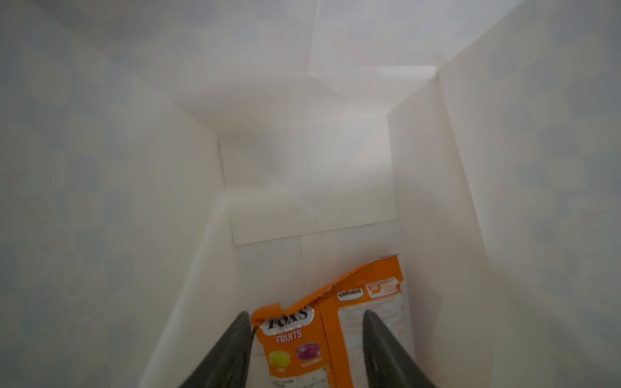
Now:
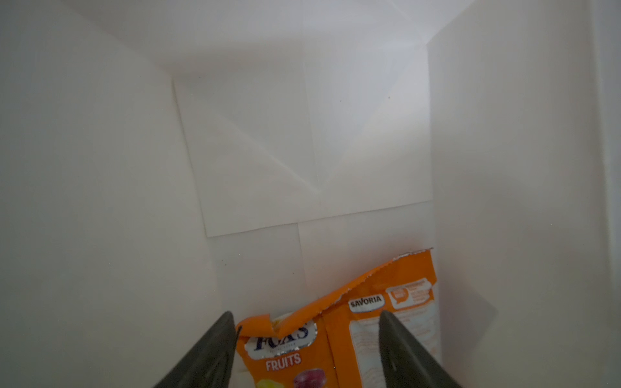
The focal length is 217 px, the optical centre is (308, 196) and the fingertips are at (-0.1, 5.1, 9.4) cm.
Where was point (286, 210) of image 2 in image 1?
[291, 225]
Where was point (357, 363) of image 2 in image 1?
[344, 340]
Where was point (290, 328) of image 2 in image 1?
[294, 311]
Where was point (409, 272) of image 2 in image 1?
[382, 271]
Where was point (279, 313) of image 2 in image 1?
[286, 302]
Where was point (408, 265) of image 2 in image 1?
[380, 266]
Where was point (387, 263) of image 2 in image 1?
[365, 264]
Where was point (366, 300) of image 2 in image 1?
[350, 292]
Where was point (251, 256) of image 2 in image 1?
[265, 260]
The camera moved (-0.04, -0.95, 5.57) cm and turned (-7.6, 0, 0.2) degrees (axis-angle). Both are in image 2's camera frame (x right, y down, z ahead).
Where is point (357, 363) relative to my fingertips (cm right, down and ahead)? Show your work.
Match in image 1: (344, 340)
Lens distortion: small
With the camera's turn undone = (344, 340) rotated by (7.6, 0, -0.2) degrees = (342, 302)
Shift in y = 302 − 363 = -61 px
Pixels from centre = 302 − 196 = 106 px
Depth = (focal length × move down − pixels from centre × move ahead) / shift = (217 × (-0.95) − 106 × 5.57) / (-61) = (-206.15 − 590.42) / (-61) = -796.57 / (-61) = 13.1 cm
Right of the camera ≈ 2.9 cm
Down from the camera ≈ 9.4 cm
Offset = (right, down, depth) − fingertips = (2.9, 9.4, 13.1) − (-0.1, 5.1, 9.4) = (3.0, 4.3, 3.7) cm
Between the fingers? no
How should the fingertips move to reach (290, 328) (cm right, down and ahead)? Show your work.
Match in image 1: (294, 311)
Lens distortion: small
With the camera's turn undone = (294, 311) rotated by (7.6, 0, -0.2) degrees = (295, 276)
Shift in y = 276 − 328 = -52 px
Pixels from centre = 276 − 196 = 80 px
Depth = (focal length × move down − pixels from centre × move ahead) / shift = (217 × (-0.95) − 80 × 5.57) / (-52) = (-206.15 − 445.6) / (-52) = -651.75 / (-52) = 12.5 cm
Right of the camera ≈ -1.0 cm
Down from the camera ≈ 7.1 cm
Offset = (right, down, depth) − fingertips = (-1.0, 7.1, 12.5) − (-0.1, 5.1, 9.4) = (-0.9, 2.0, 3.1) cm
Between the fingers? no
